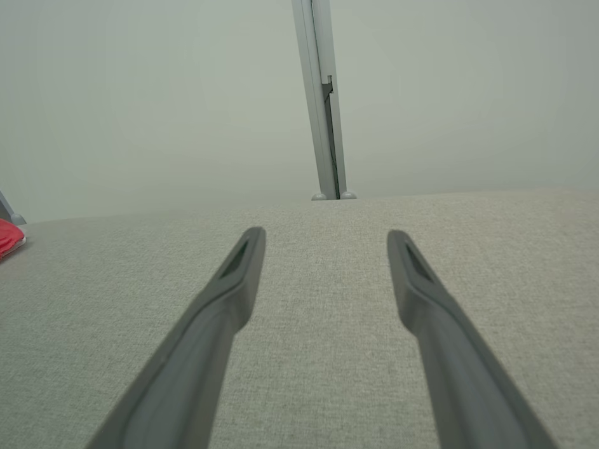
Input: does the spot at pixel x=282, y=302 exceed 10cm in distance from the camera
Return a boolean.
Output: true
